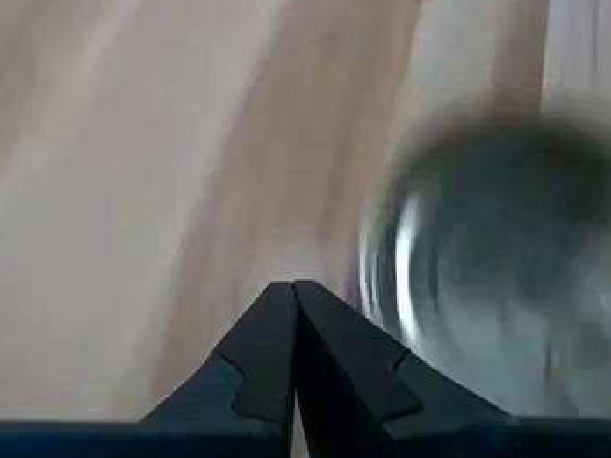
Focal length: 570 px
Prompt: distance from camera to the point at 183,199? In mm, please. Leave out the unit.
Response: 149

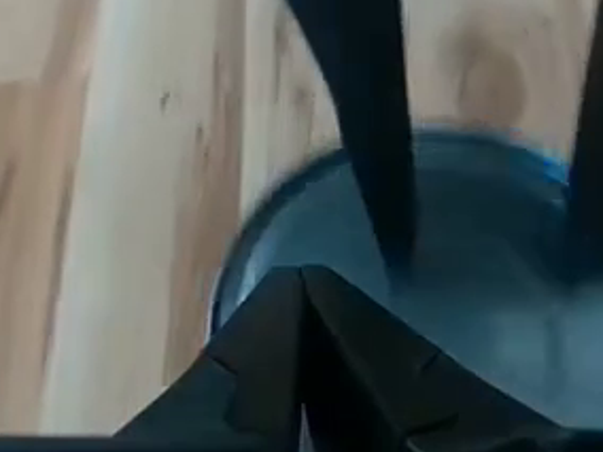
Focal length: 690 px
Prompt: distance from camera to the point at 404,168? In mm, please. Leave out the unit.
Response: 128

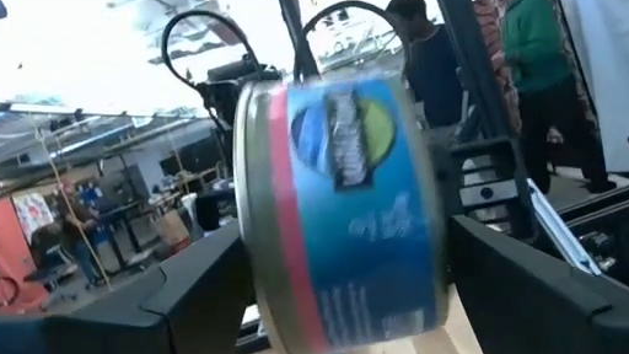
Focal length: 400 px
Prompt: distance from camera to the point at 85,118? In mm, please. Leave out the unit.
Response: 4898

